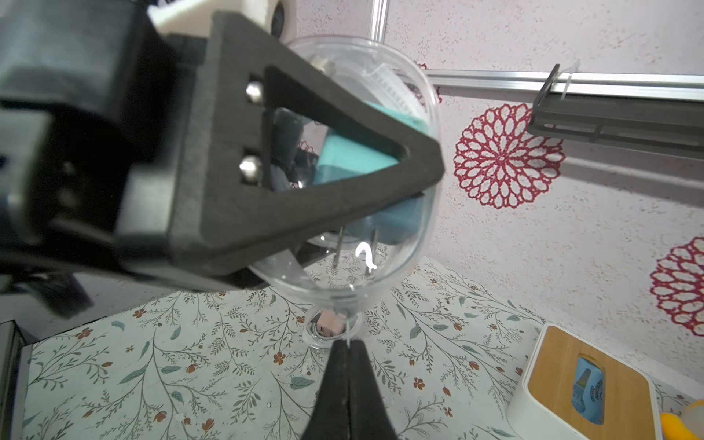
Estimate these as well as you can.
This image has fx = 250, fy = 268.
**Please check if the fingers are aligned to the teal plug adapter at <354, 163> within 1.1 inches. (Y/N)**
N

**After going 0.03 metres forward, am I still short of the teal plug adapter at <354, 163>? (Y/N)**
N

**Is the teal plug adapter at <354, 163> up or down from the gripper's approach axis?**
up

